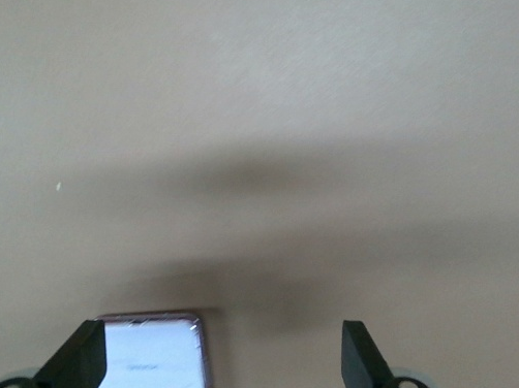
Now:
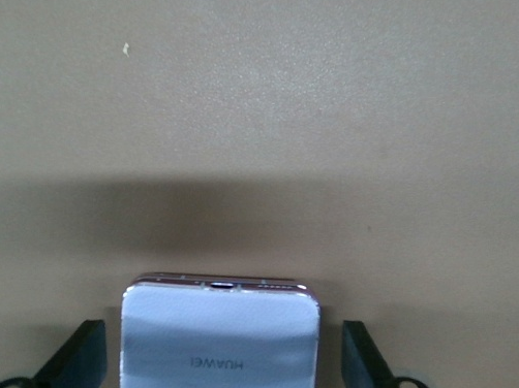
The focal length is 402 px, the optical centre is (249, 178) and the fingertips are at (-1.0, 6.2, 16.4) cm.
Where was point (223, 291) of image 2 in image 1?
[137, 325]
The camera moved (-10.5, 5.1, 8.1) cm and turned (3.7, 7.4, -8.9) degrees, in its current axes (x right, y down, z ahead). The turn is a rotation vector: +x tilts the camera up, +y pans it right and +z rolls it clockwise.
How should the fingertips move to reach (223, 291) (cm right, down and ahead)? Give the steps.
Match in image 1: (137, 325)
Lens distortion: small
With the camera's turn undone = (137, 325) rotated by (-3.7, -7.4, 8.9) degrees = (49, 338)
Parallax in x = 49 - 223 = -174 px
Pixels from centre = 49 - 249 = -200 px
Depth = (focal length * move right - pixels from centre * move ahead) / parallax = (402 * (-10.5) - (-200) * 8.1) / (-174) = (-4221 - (-1620)) / (-174) = -2601 / (-174) = 14.9 cm
Right of the camera = (x - centre x) * depth / focal length = (223 - 249) * 14.9 / 402 = -1.0 cm
Down from the camera = (y - centre y) * depth / focal length = (291 - 178) * 14.9 / 402 = 4.2 cm
From the fingertips = (right, down, depth) - fingertips = (-1.0, 4.2, 14.9) - (-1.0, 6.2, 16.4) = (0.0, -2.0, -1.5) cm
Between the fingers? no
